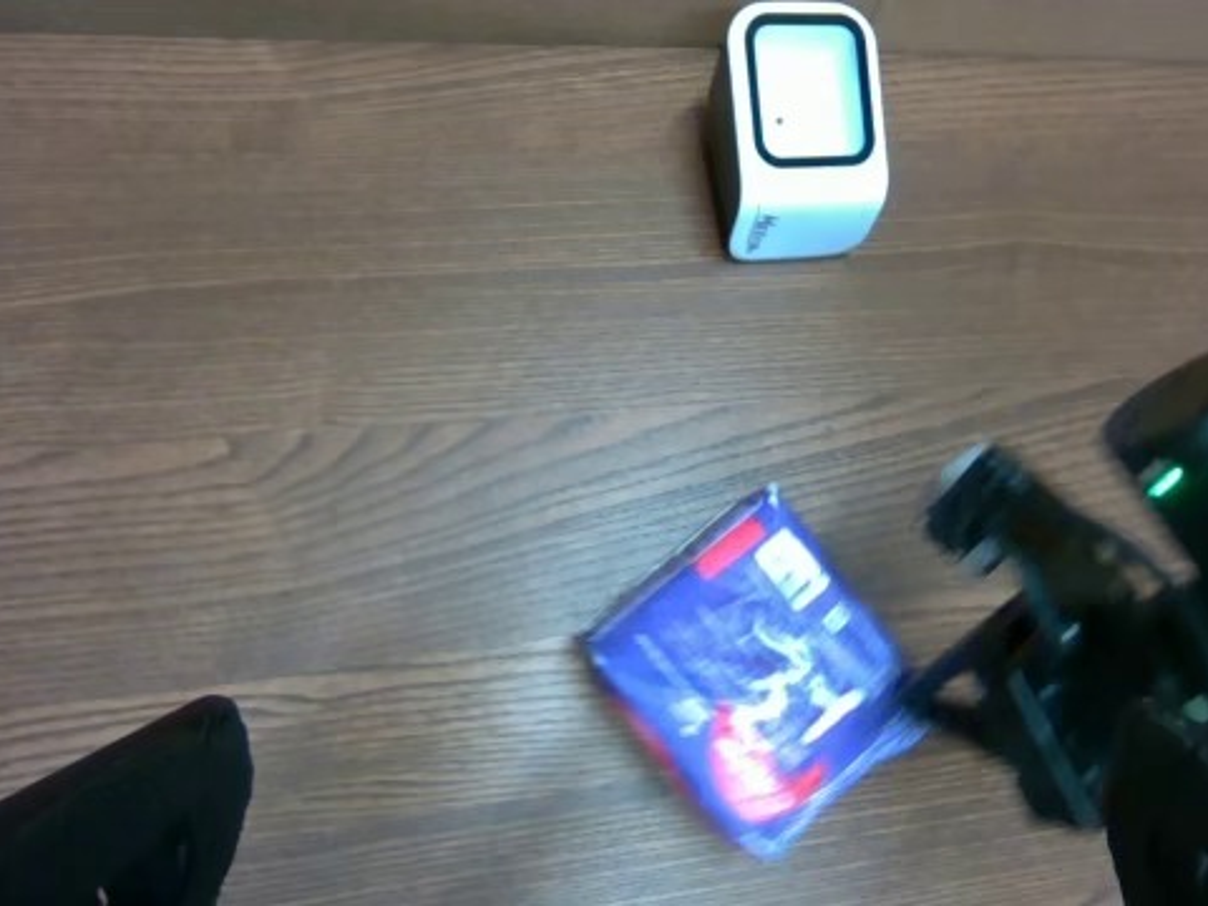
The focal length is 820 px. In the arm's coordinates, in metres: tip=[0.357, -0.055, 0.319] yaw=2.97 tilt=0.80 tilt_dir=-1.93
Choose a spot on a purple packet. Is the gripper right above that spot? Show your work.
Purple packet: at (746, 658)
Spot straight below the gripper: (532, 734)
Error right in the image: about 0.088 m
Error up in the image: about 0.033 m
Image right, in the arm's axes = (cos(yaw), sin(yaw)) = (cos(2.97), sin(2.97)) = (-0.985, 0.171)
Image up, in the arm's axes = (-sin(yaw), cos(yaw)) = (-0.171, -0.985)
Move = error right * image right + error up * image up = 0.088 * (-0.985, 0.171) + 0.033 * (-0.171, -0.985) = (-0.092, -0.017) m
Target = tip + move = (0.357, -0.055) + (-0.092, -0.017) = (0.265, -0.072) m
Distance to move = sqrt((-0.092)^2 + (-0.017)^2) = 0.094 m
Lined up (within 0.02 m)? 0.094 >= 0.02, so no
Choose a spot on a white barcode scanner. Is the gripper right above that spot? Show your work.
White barcode scanner: at (796, 91)
Spot straight below the gripper: (532, 734)
Error right in the image: about 0.120 m
Error up in the image: about 0.337 m
Image right, in the arm's axes = (cos(yaw), sin(yaw)) = (cos(2.97), sin(2.97)) = (-0.985, 0.171)
Image up, in the arm's axes = (-sin(yaw), cos(yaw)) = (-0.171, -0.985)
Move = error right * image right + error up * image up = 0.120 * (-0.985, 0.171) + 0.337 * (-0.171, -0.985) = (-0.176, -0.311) m
Target = tip + move = (0.357, -0.055) + (-0.176, -0.311) = (0.181, -0.366) m
Distance to move = sqrt((-0.176)^2 + (-0.311)^2) = 0.357 m
Lined up (within 0.02 m)? 0.357 >= 0.02, so no
